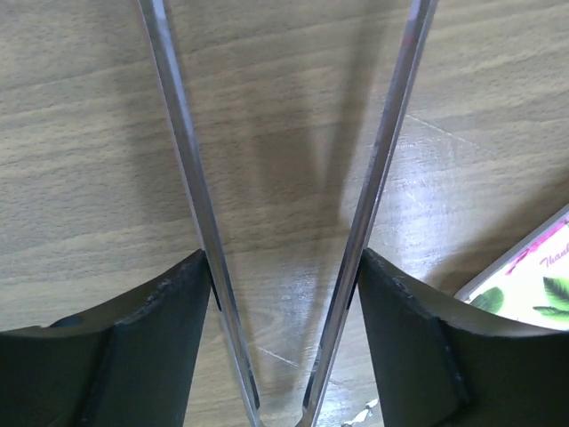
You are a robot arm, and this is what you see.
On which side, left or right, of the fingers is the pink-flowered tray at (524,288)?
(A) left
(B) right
B
